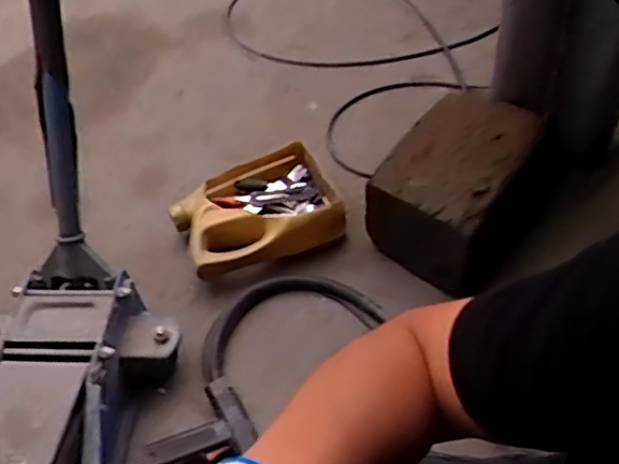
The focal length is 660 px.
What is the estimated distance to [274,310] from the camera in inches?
45.27

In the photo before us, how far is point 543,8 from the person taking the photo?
1.18 metres

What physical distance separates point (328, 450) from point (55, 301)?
789mm

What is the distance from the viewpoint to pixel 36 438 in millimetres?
858

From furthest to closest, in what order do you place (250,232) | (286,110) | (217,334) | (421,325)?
1. (286,110)
2. (250,232)
3. (217,334)
4. (421,325)

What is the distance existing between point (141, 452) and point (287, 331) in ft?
1.02

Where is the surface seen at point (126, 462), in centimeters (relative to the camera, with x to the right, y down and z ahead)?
(-27.2, 34.2, 98.4)

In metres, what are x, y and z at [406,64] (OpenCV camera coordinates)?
(0.223, -0.384, 1.522)

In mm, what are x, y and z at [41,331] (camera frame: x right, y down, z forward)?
(-392, 145, 970)

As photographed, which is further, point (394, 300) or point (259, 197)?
point (259, 197)

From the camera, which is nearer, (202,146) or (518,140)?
(518,140)

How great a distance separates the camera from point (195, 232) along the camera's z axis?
1.18 meters

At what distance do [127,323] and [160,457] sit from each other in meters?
0.21

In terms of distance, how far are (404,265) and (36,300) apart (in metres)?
0.61

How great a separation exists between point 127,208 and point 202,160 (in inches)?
8.49

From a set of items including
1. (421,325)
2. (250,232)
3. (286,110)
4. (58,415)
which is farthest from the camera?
(286,110)

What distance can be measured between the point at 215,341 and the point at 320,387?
714 millimetres

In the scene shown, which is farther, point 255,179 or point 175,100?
point 175,100

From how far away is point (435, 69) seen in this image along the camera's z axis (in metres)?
1.55

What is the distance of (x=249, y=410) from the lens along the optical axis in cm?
100.8

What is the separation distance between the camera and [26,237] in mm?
1335

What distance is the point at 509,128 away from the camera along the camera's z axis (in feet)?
3.75

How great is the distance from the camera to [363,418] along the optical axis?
349mm
